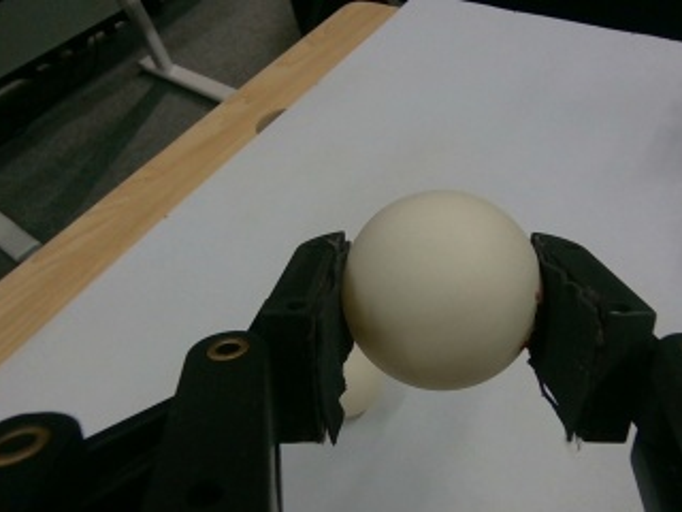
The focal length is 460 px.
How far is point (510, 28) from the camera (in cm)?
48.4
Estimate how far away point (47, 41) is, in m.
1.370
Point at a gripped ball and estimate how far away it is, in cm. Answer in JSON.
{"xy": [440, 289], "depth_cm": 8.3}
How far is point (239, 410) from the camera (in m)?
0.058
